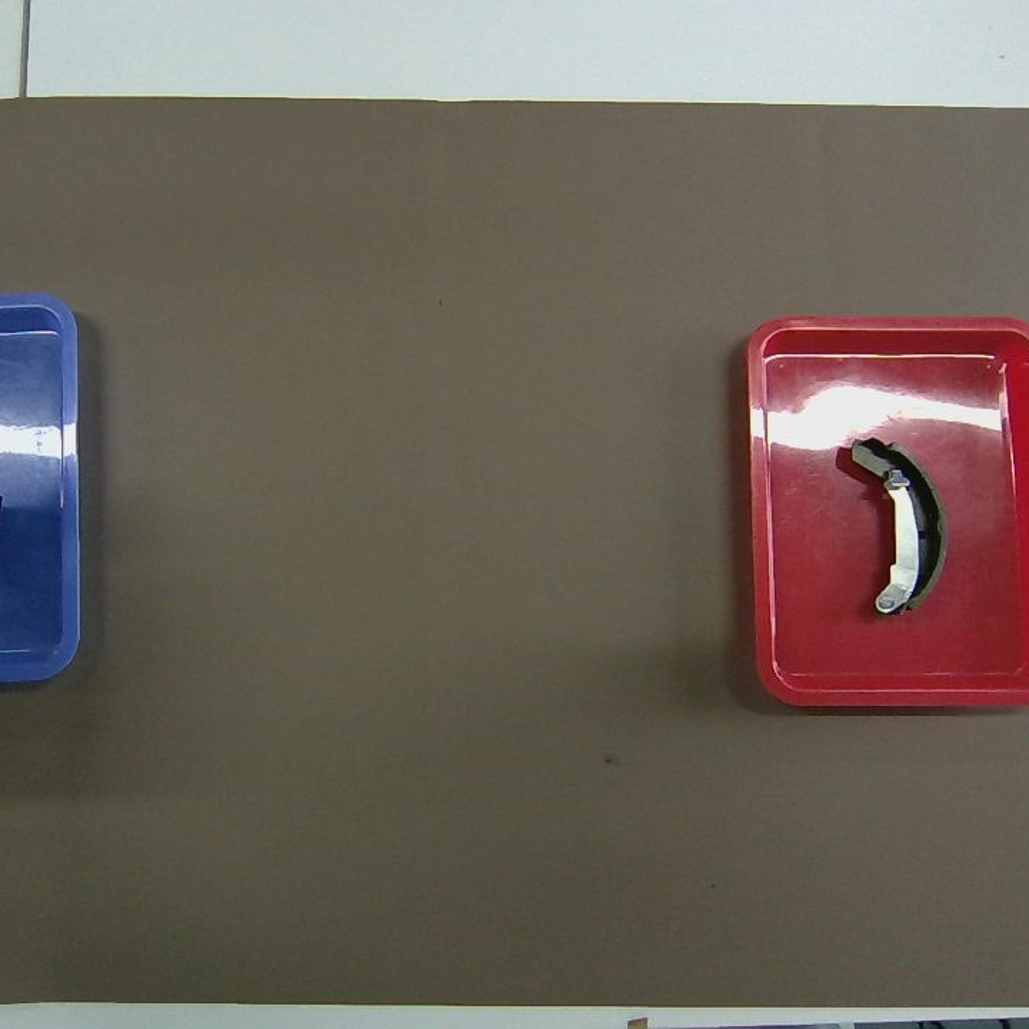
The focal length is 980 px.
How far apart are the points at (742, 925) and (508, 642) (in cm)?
30.3
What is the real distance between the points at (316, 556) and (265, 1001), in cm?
37.1
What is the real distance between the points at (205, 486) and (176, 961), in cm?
39.9
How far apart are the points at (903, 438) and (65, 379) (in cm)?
73.8
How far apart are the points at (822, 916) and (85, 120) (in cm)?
95.1
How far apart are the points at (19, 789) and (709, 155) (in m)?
0.826
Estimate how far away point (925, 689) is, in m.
0.818
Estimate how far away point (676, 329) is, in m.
0.880
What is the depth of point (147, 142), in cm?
89.4
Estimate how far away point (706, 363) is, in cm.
87.8
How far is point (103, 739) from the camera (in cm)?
83.9
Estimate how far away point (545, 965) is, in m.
0.815
